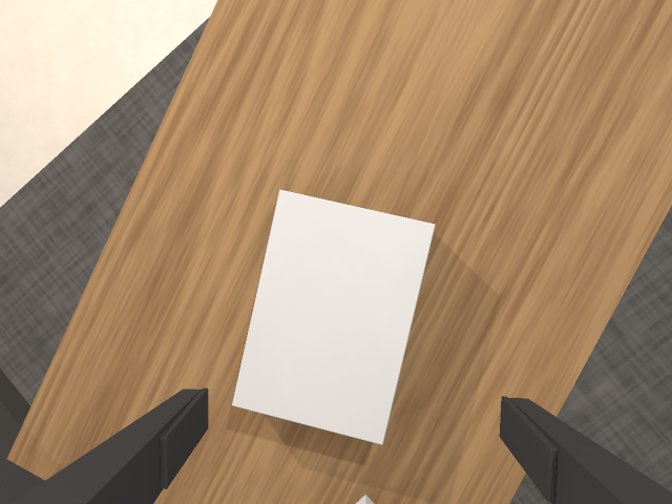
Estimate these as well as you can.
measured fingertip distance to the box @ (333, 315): 17 centimeters
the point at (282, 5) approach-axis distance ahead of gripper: 22 centimeters
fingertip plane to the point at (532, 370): 20 centimeters
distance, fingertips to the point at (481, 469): 28 centimeters
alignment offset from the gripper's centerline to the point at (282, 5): 6 centimeters to the left, 26 centimeters up
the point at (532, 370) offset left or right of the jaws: 16 centimeters to the right
